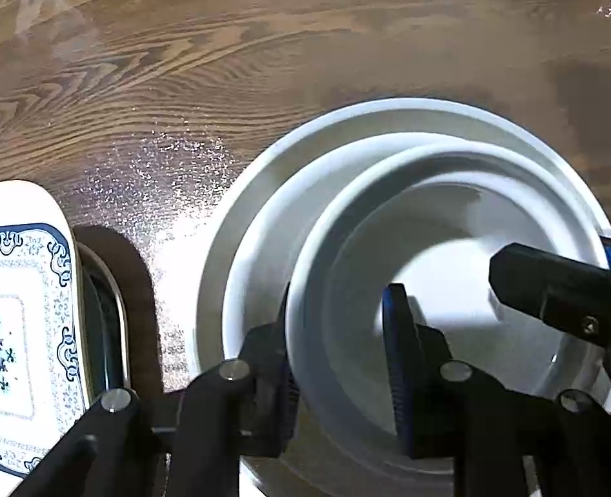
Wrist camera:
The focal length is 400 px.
Prompt: is pixel column 456, row 148 closer than 50 millimetres to the camera
(yes/no)
Response: No.

Prompt: At what distance from the camera does pixel column 226, row 141 appear? A rough figure will do. Say it as you would aloud.
Response: One hundred eighty-five millimetres.

Prompt: Find which of pixel column 137, row 0 and pixel column 404, row 101 lies farther from the camera.
Response: Pixel column 137, row 0.

Prompt: what is distance between pixel column 48, row 142 and pixel column 404, row 101
A rough figure will do. Say it as you would aloud.
Response: Two hundred three millimetres.

Prompt: Could you estimate how much farther pixel column 48, row 142 is from the camera than pixel column 330, row 428? A rough figure will do. Say it as you would aloud.
Response: One hundred ten millimetres.

Prompt: How far are pixel column 226, row 141 and pixel column 456, row 148 from each other? A rough figure will do. Say it as you would aloud.
Response: One hundred twenty-five millimetres.

Prompt: Determine whether pixel column 110, row 230 is located at a distance greater than 90 millimetres from the camera. (yes/no)
Response: Yes.

Prompt: Could you work out the distance between pixel column 137, row 0 and pixel column 110, row 230? A rough figure will do. Say it as you would aloud.
Response: One hundred sixty-four millimetres.

